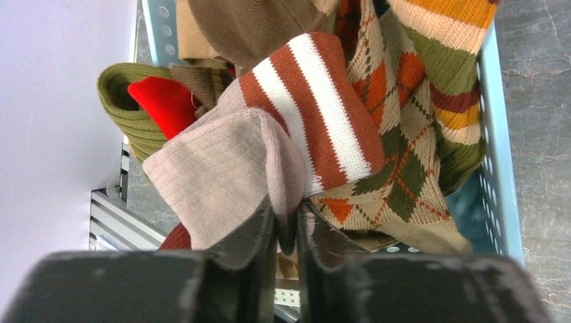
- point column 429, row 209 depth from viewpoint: 15.7 cm
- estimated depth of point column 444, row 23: 11.3 cm
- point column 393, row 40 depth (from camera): 13.9 cm
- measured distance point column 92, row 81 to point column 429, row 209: 45.1 cm
